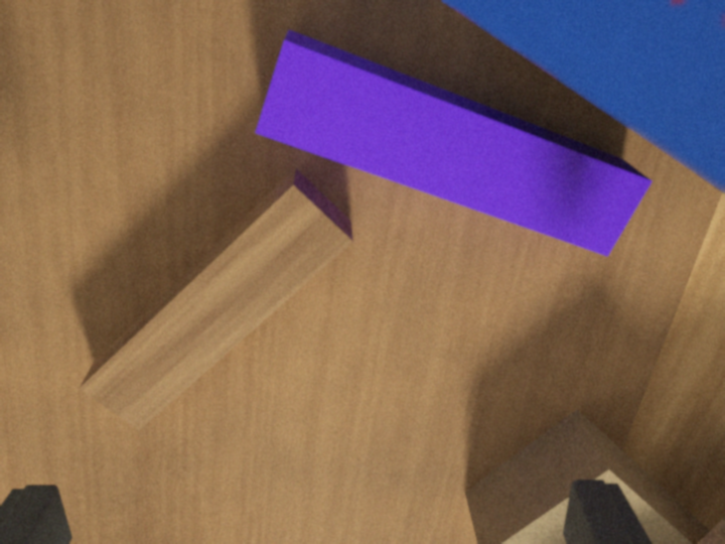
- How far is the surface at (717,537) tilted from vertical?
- 0 degrees
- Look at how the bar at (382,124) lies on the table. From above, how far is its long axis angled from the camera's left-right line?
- 21 degrees
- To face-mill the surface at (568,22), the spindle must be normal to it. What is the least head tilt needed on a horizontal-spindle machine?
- 19 degrees
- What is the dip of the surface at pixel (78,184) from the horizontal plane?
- 0 degrees
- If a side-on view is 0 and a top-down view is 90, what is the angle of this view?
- 63 degrees
